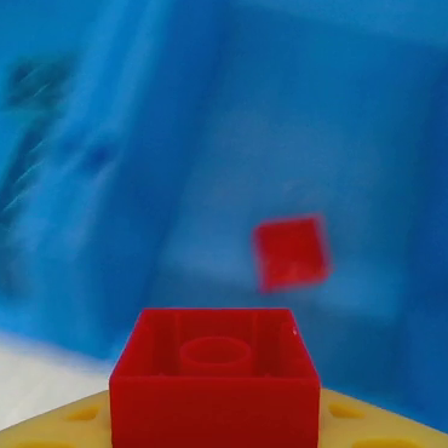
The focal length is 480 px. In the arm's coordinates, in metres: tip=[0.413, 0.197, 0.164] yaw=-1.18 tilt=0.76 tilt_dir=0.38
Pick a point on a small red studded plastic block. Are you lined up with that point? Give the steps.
Small red studded plastic block: at (214, 417)
Spot straight below the gripper: (213, 416)
Error right in the picture ≈ 0.000 m
Error up in the picture ≈ 0.002 m
Picture right, in the arm's axes = (cos(yaw), sin(yaw)) = (cos(-1.18), sin(-1.18)) = (0.381, -0.925)
Picture up, in the arm's axes = (-sin(yaw), cos(yaw)) = (0.925, 0.381)
Move = error right × picture right + error up × picture up = 0.000 × (0.381, -0.925) + 0.002 × (0.925, 0.381) = (0.002, 0.001) m
Goal = tip + move = (0.413, 0.197) + (0.002, 0.001) = (0.415, 0.198) m
Distance to move = √(0.002² + 0.001²) = 0.002 m
Lined up (within 0.02 m)? 0.002 < 0.02, so yes
